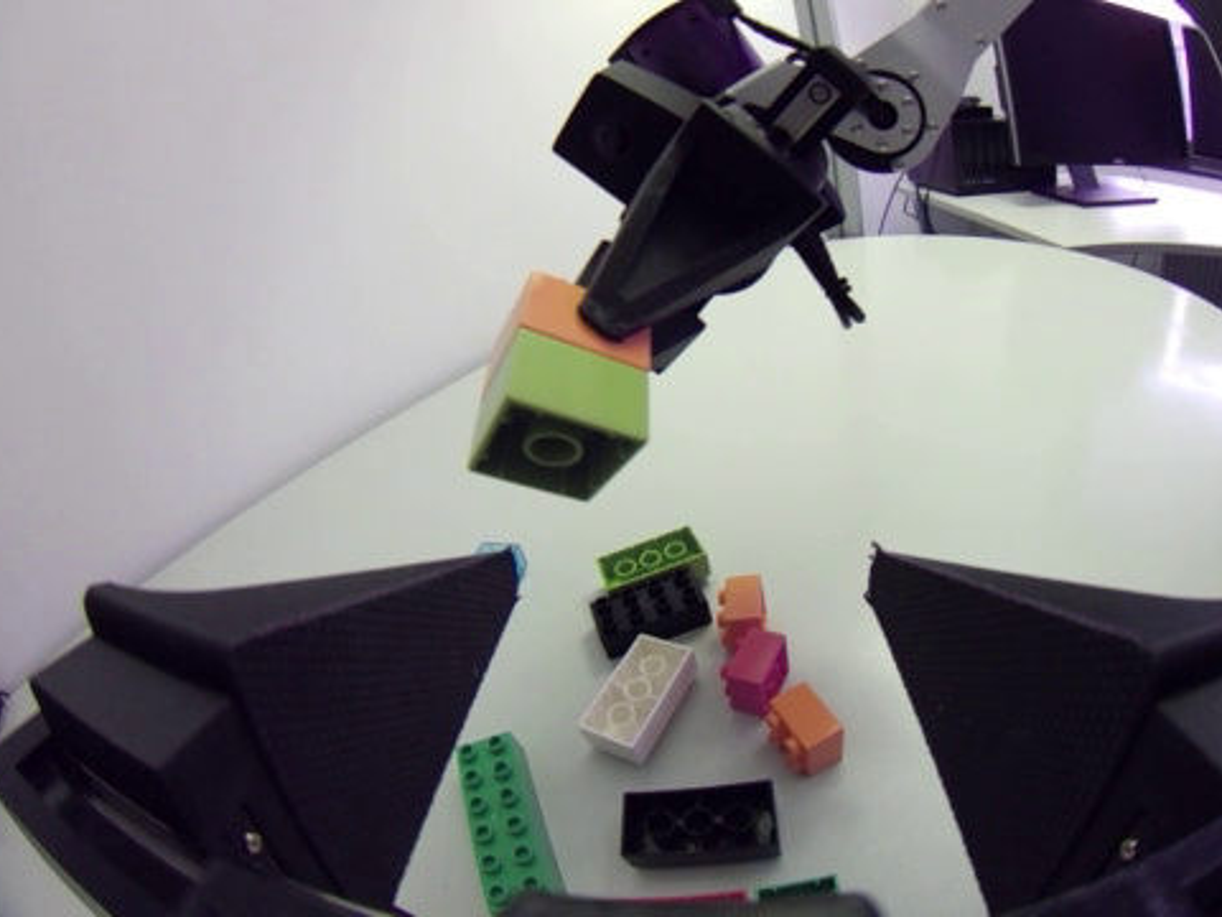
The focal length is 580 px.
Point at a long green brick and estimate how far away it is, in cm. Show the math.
Pixel: (673, 551)
Edges: (599, 566), (705, 552)
Size in the image = sqrt((705 - 599)^2 + (566 - 552)^2) = 107 px
True size: about 6.6 cm
Distance from the camera = focal length * true size / size in the image = 580 * 6.6 / 107 = 35.8 cm
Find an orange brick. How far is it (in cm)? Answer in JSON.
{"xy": [803, 727], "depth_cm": 21.4}
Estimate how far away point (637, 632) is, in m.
0.300
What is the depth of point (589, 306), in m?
0.126
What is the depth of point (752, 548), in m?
0.363
